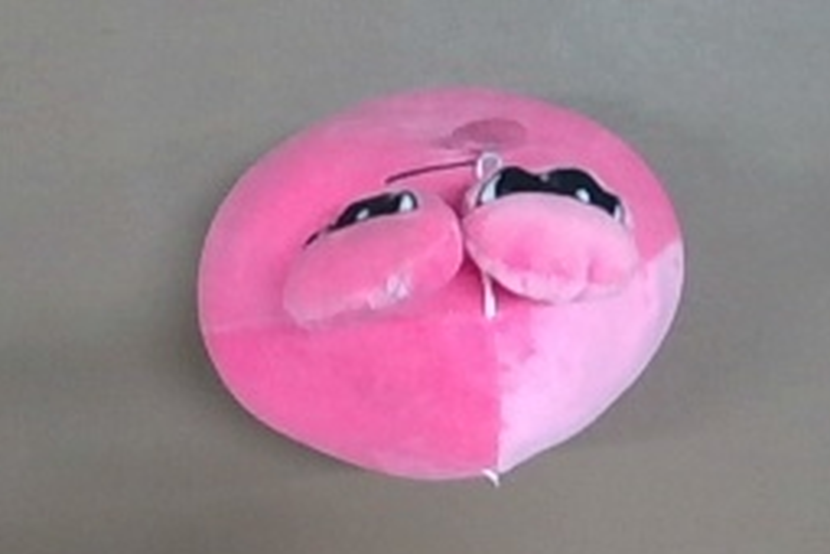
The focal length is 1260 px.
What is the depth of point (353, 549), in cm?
58.6
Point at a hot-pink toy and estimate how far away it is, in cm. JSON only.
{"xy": [437, 281], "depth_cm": 37.9}
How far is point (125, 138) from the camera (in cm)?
55.4
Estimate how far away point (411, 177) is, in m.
0.435
